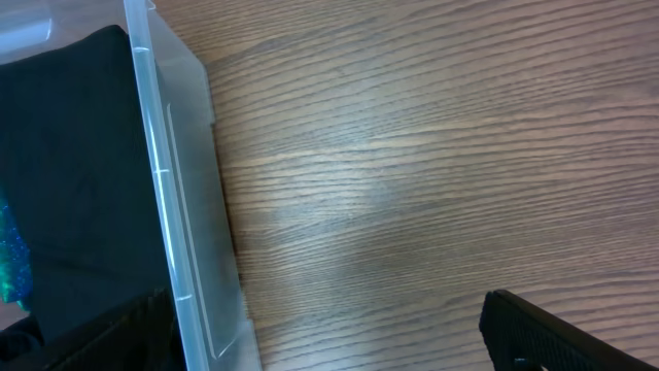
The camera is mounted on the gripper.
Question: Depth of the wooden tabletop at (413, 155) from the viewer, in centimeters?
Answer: About 32.5 cm

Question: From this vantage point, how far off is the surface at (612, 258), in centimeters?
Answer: About 30.4 cm

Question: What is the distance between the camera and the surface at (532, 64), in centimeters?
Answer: About 31.6 cm

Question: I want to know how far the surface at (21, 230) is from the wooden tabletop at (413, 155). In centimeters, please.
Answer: About 37.6 cm

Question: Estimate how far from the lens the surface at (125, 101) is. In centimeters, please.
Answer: About 29.2 cm

